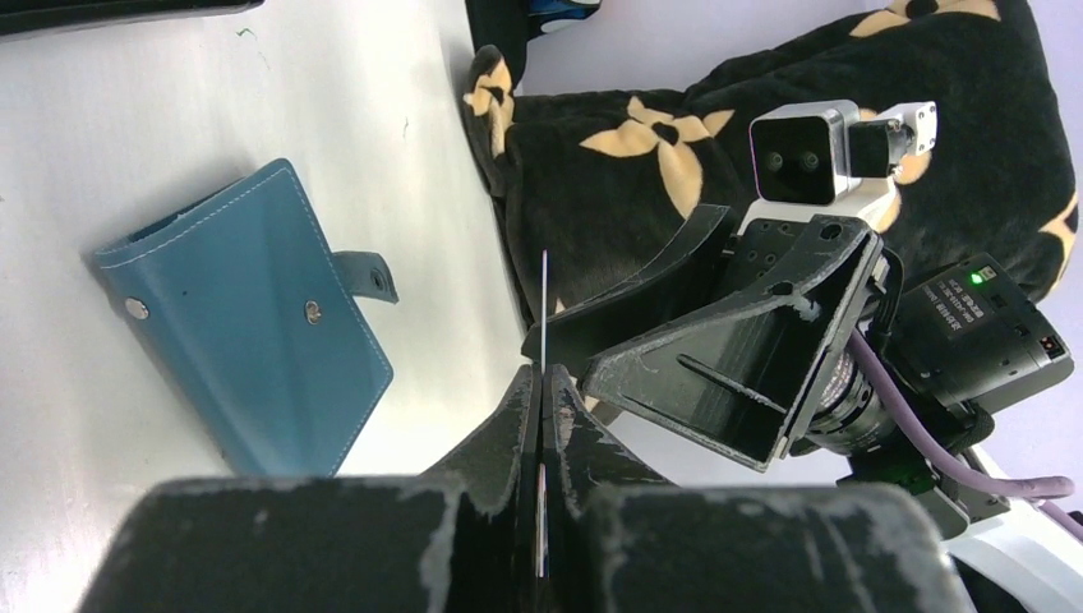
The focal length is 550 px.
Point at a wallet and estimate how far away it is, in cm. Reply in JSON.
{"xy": [235, 286], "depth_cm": 16.7}
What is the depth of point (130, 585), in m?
0.029
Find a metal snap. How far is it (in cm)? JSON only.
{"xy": [137, 309], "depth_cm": 14.3}
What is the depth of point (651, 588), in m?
0.029
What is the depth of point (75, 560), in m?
0.131
